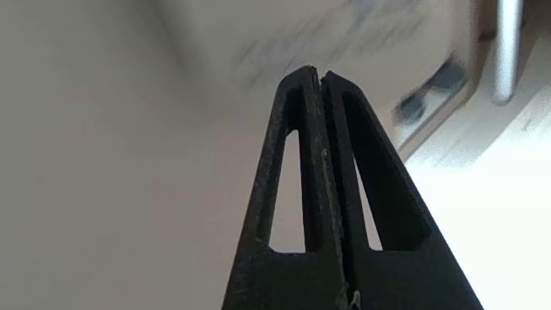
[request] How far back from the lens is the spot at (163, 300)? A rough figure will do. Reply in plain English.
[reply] It's roughly 0.33 meters from the lens.
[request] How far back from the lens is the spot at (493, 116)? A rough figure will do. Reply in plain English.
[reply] It's roughly 1.31 meters from the lens.
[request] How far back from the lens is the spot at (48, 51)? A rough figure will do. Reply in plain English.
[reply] It's roughly 0.21 meters from the lens.
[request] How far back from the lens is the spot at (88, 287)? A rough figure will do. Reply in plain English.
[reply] It's roughly 0.29 meters from the lens.
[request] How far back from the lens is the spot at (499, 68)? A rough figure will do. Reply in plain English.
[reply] It's roughly 1.27 meters from the lens.
